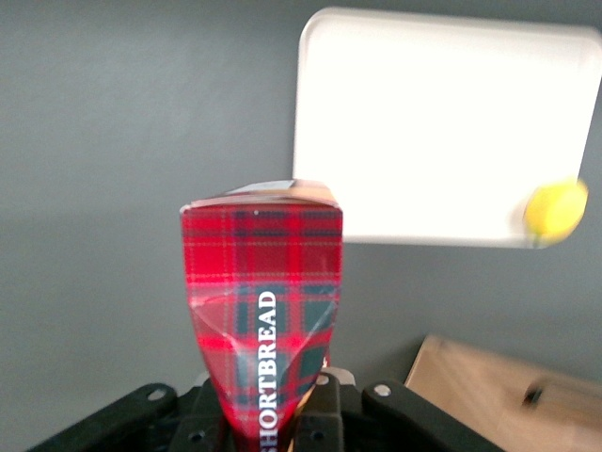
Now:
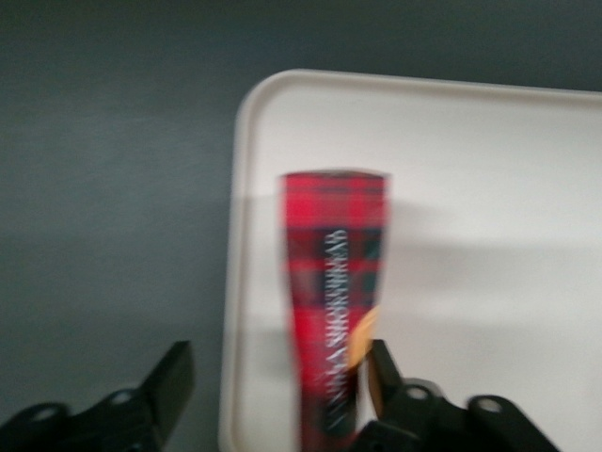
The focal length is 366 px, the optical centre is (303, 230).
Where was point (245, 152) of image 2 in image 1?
[299, 60]
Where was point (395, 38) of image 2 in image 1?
out of view
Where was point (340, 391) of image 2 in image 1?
moved
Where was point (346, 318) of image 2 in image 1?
moved
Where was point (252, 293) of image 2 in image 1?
[303, 140]
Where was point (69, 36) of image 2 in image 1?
out of view
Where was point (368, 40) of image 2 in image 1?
out of view
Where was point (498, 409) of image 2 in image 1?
on the gripper
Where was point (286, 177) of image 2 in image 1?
moved
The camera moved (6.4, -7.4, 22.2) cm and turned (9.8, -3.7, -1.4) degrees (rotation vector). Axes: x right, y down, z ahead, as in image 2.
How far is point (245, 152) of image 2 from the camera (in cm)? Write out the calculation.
Match in image 1: (299, 60)
Lens distortion: small
Corrected for the turn = (299, 60) rotated by (-9.8, 3.7, 1.4) degrees = (325, 131)
Disparity in x = 325 − 245 = 80 px
Pixels from centre = 325 − 303 = 22 px
Depth = (focal length × move right − pixels from centre × move ahead) / disparity = (366 × 6.4 − 22 × 22.2) / 80 = (2342.4 − 488.4) / 80 = 1854 / 80 = 23.2 cm
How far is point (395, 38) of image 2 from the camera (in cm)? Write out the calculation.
Match in image 1: out of view, so can't triangulate
Depth ≈ 23.0 cm
